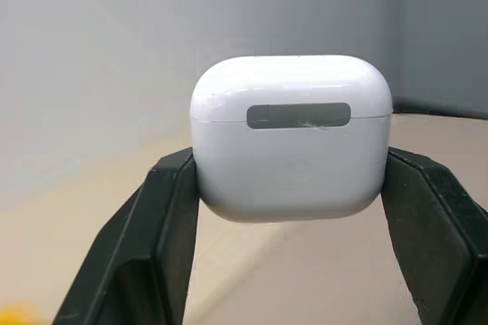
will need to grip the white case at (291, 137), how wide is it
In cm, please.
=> 4.8 centimetres
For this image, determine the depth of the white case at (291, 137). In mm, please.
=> 85 millimetres
